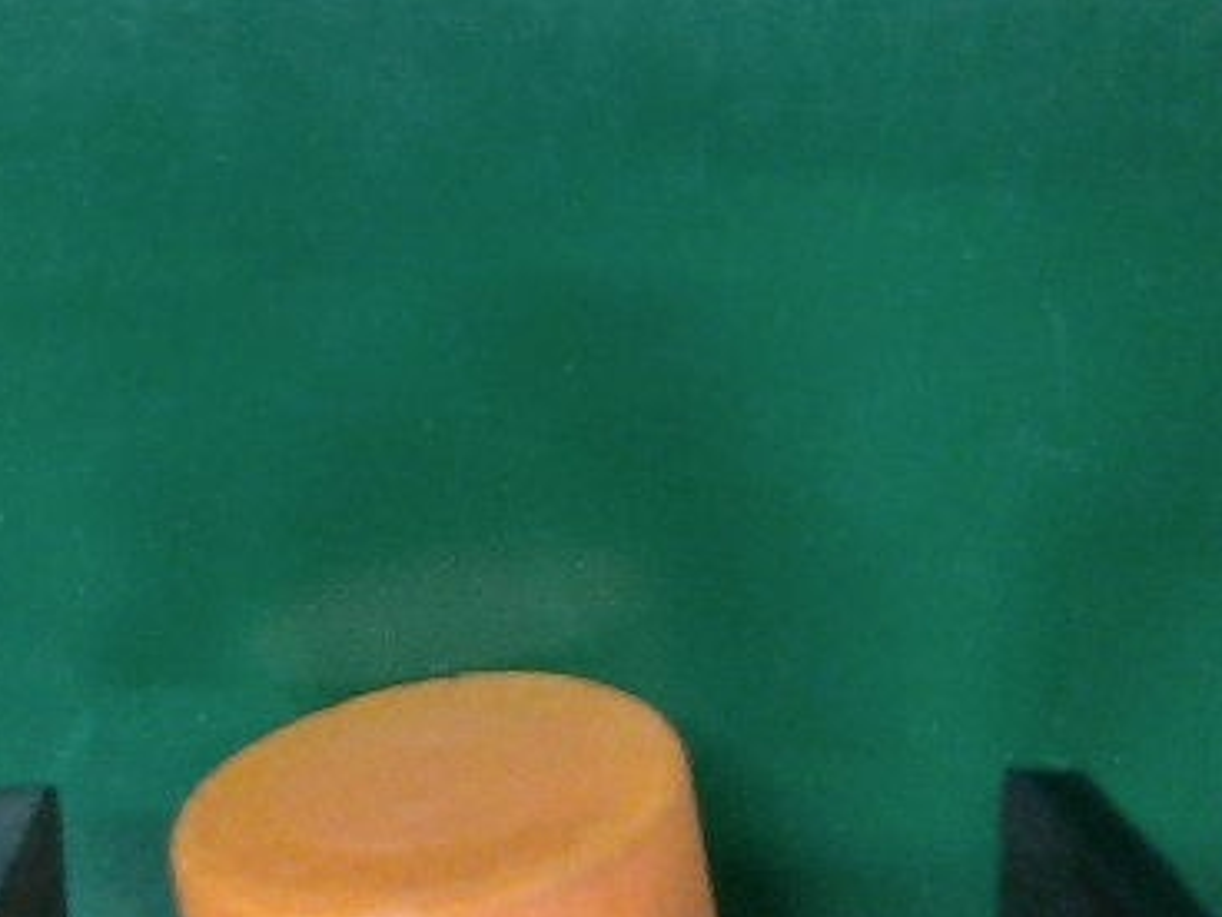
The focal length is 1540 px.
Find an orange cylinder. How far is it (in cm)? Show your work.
Position in the image: (449, 865)
Opposite edges: (174, 865), (702, 865)
Size in pixels = 702 - 174 = 528 px
Physical size ≈ 4.5 cm
Distance = focal length × physical size / size in pixels = 1540 × 4.5 / 528 = 13.1 cm
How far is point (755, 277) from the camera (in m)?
0.15
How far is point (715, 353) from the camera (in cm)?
14.9
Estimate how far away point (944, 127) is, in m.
0.14
